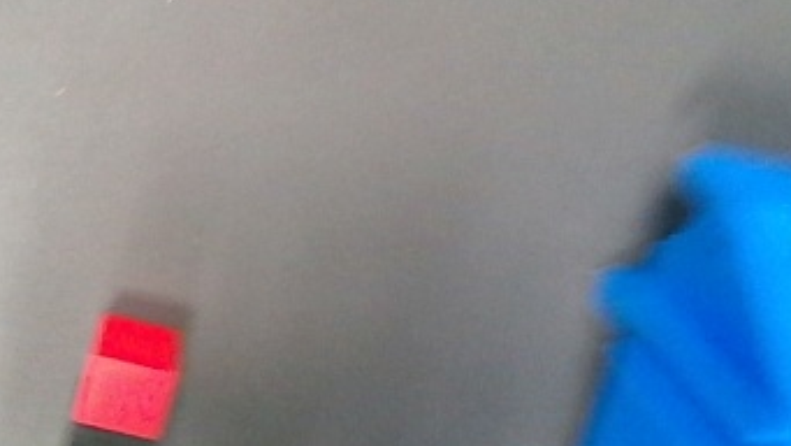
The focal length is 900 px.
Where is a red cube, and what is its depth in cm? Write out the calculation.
Pixel: (128, 386)
Endpoints: (118, 430), (143, 321)
Apparent size = sqrt((143 - 118)**2 + (430 - 321)**2) = 112 px
Physical size ~ 4.8 cm
Depth = focal length * physical size / apparent size = 900 * 4.8 / 112 = 38.6 cm
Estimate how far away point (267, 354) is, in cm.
41.9
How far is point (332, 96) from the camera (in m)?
0.380
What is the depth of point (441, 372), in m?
0.432
